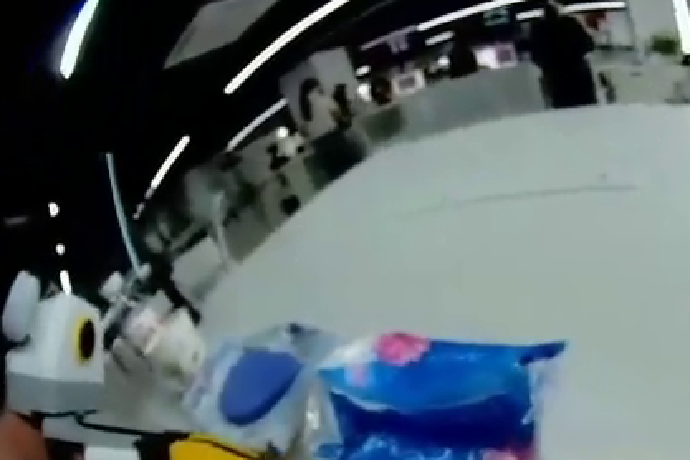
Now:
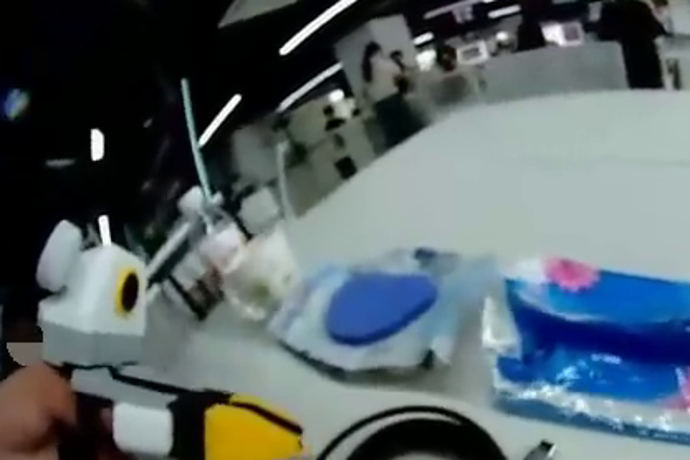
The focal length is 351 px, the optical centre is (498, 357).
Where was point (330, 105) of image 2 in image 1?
[275, 142]
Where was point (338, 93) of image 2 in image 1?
[283, 130]
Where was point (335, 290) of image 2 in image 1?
[230, 368]
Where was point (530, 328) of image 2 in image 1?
[347, 414]
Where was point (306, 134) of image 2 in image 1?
[255, 173]
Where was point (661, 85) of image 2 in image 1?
[592, 99]
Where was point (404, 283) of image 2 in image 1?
[276, 362]
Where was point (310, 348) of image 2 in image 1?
[210, 425]
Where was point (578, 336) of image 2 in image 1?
[382, 424]
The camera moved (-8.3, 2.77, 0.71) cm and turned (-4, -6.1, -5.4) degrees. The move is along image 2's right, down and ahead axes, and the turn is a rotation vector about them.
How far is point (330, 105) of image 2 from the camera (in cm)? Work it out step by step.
Match in image 1: (275, 142)
Lens distortion: too large to triangulate
Estimated depth ≈ 295.1 cm
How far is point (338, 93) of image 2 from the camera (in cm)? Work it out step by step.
Match in image 1: (283, 130)
Lens distortion: too large to triangulate
Estimated depth ≈ 286.8 cm
